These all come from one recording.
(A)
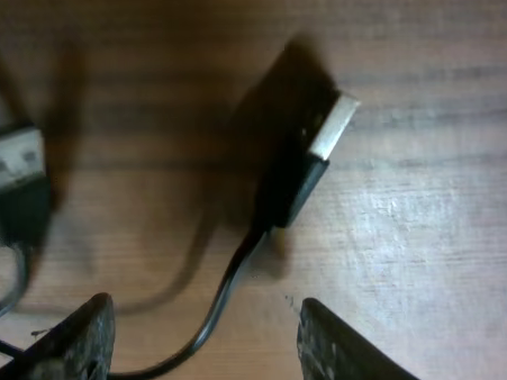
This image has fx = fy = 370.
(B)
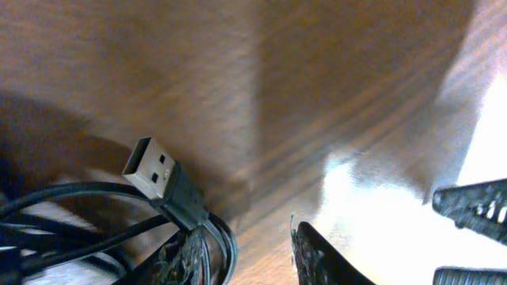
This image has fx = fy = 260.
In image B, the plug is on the left.
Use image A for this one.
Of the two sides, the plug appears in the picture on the left.
